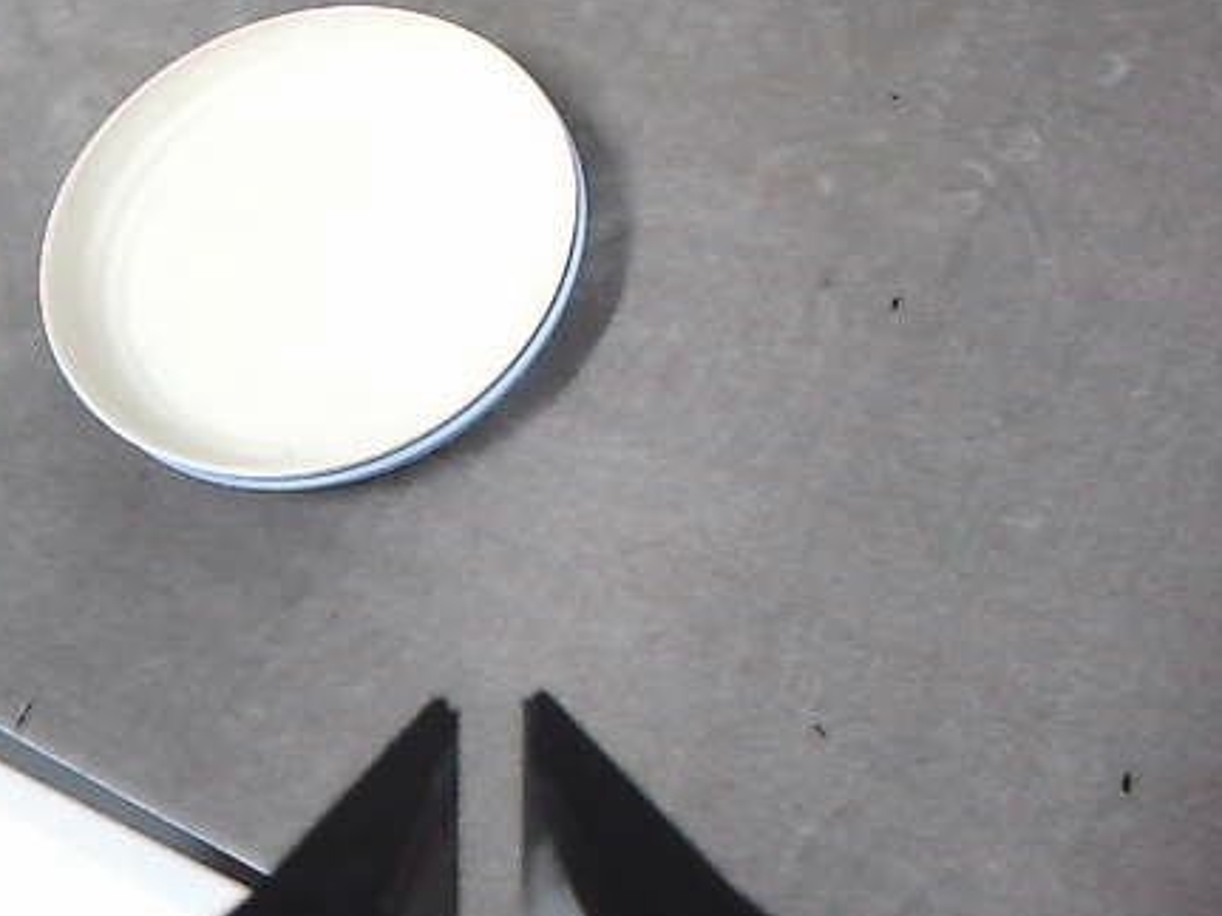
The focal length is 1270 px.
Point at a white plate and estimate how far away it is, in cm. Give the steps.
Location: (313, 250)
Edges: (125, 435), (506, 54)
Size in the image = sqrt((506 - 125)^2 + (435 - 54)^2) = 539 px
Real size: about 19.7 cm
Depth = focal length * real size / size in the image = 1270 * 19.7 / 539 = 46.4 cm
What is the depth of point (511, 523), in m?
0.430
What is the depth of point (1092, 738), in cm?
35.8
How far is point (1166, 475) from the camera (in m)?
0.385
